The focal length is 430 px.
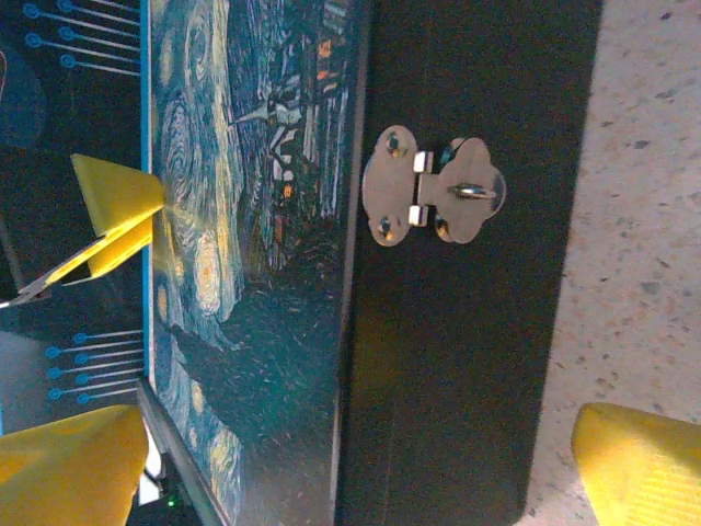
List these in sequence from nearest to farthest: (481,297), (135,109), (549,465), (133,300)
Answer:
1. (481,297)
2. (549,465)
3. (135,109)
4. (133,300)

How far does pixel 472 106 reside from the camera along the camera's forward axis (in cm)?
9.5

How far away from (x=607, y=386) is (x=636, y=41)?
9.8 centimetres

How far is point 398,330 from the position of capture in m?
0.093

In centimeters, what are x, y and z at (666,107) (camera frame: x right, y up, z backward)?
(8.2, 4.2, -11.1)

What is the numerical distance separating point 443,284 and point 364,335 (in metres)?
0.024

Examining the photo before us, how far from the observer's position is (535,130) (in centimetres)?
11.1

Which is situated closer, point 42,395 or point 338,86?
point 338,86

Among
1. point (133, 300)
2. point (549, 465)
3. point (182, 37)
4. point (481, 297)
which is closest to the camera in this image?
point (481, 297)

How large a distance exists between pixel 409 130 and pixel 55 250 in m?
0.160

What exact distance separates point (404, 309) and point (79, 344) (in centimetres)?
78.1

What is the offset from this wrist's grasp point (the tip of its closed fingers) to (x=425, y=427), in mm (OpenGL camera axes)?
(17, -5, -12)

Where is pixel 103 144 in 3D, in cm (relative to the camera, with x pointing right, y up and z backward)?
(-39.1, 19.4, -66.9)

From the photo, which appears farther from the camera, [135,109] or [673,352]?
[135,109]

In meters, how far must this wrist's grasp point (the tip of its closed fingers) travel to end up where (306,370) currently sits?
0.017

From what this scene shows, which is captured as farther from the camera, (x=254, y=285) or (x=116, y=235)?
(x=116, y=235)

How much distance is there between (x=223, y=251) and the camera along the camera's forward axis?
13.9 cm

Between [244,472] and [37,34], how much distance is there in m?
0.728

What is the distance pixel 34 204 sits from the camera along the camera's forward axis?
16.9 centimetres

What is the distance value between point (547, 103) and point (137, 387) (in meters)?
0.844

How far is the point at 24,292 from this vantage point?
17.3 cm

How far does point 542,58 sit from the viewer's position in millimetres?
108

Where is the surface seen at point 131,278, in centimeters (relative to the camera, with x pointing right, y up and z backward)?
(-38.0, -2.0, -73.5)

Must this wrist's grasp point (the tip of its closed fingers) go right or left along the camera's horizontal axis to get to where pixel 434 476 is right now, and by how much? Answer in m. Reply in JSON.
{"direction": "right", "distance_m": 0.020}

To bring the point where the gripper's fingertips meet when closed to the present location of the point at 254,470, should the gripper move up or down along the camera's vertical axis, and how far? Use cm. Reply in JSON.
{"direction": "down", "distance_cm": 2.7}

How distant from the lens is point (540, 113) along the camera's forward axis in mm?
111

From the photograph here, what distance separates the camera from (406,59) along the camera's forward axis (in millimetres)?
81
